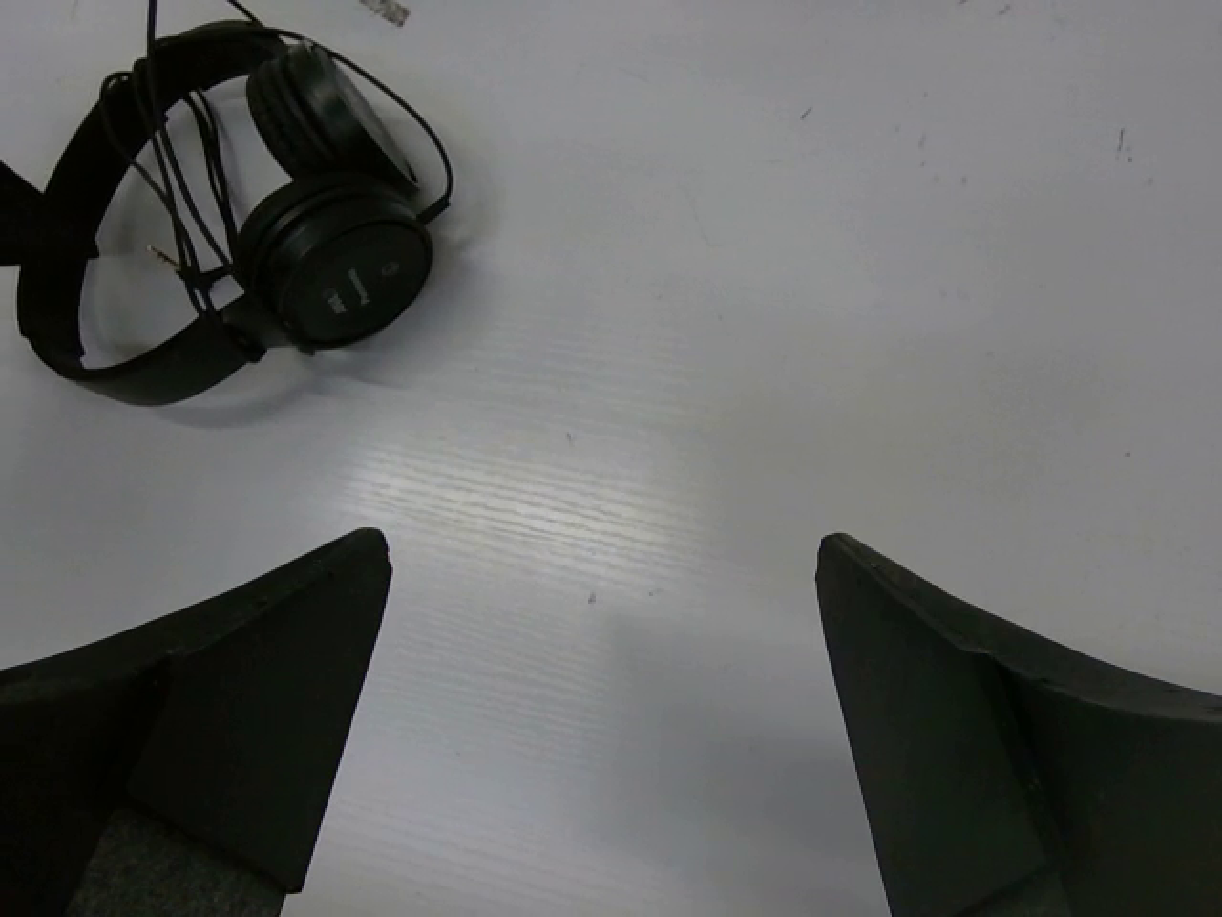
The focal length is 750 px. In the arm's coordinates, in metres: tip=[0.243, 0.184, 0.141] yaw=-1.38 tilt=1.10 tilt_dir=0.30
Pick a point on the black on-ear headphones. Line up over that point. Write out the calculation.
Black on-ear headphones: pixel (329, 258)
Going straight down, the gripper lands at: (686, 582)
Offset right in the picture ≈ -0.116 m
Offset up in the picture ≈ 0.110 m
Picture right, in the arm's axes = (cos(yaw), sin(yaw)) = (cos(-1.38), sin(-1.38)) = (0.190, -0.982)
Picture up, in the arm's axes = (-sin(yaw), cos(yaw)) = (0.982, 0.190)
Move = offset right × picture right + offset up × picture up = -0.116 × (0.190, -0.982) + 0.110 × (0.982, 0.190) = (0.086, 0.135) m
Goal = tip + move = (0.243, 0.184) + (0.086, 0.135) = (0.329, 0.319) m
Length of the move = √(0.086² + 0.135²) = 0.160 m
Lined up to begin with (within 0.02 m)? 0.160 ≥ 0.02, so no
